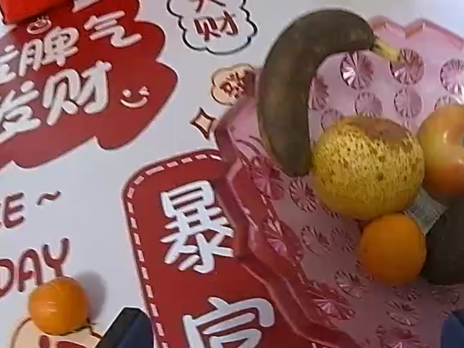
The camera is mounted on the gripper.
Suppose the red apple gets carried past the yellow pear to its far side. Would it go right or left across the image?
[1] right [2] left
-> 2
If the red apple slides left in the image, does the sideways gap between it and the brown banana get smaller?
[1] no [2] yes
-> 2
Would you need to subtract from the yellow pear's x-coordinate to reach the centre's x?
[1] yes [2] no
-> 1
